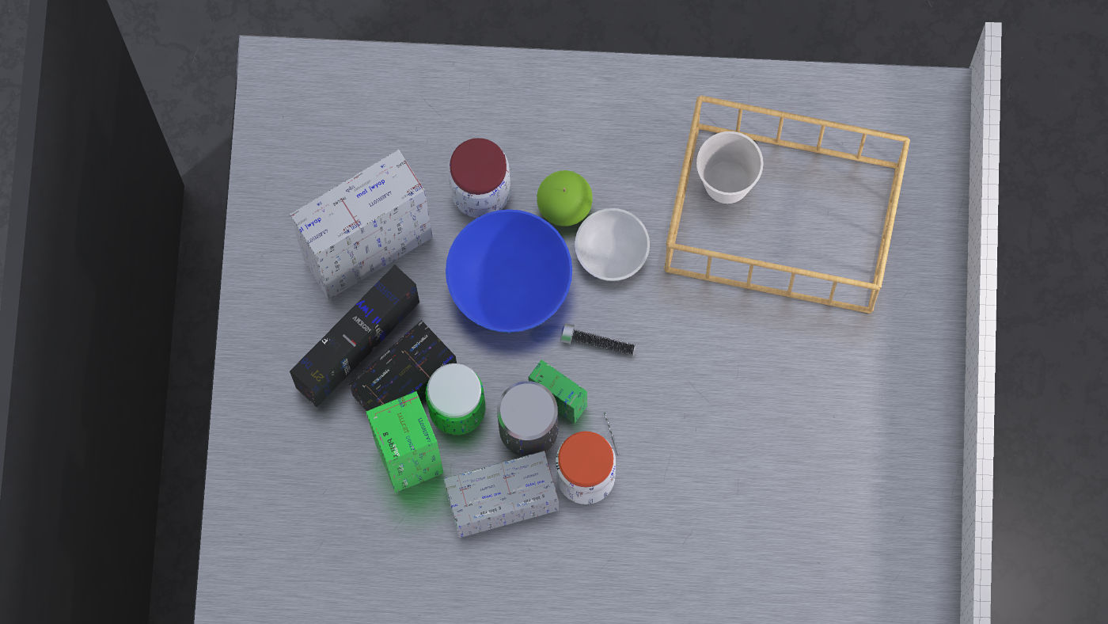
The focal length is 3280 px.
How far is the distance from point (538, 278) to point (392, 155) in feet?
0.947

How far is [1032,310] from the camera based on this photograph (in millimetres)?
4906

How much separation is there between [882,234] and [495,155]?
1.658 feet

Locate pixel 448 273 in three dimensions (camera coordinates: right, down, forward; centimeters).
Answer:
(-13.2, -4.8, 409.1)

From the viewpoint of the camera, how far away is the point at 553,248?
412.8 cm

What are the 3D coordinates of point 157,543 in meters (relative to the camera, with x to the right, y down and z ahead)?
(-0.583, 0.341, 4.832)

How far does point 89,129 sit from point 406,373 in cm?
49.8

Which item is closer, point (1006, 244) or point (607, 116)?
point (607, 116)

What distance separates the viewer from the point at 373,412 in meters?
3.918

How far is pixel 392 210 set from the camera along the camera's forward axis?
3958 mm

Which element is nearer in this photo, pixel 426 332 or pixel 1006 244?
pixel 426 332

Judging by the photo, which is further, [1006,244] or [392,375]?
[1006,244]

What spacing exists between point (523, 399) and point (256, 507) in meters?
0.369

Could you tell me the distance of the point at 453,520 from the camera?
407.8 centimetres

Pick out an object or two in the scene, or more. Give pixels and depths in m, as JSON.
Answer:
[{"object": "jar", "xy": [586, 467], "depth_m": 3.978}, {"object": "box", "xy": [362, 224], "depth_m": 3.951}]

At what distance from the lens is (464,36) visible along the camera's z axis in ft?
16.475

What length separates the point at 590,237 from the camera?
4.158 m

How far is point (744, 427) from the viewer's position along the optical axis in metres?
4.103
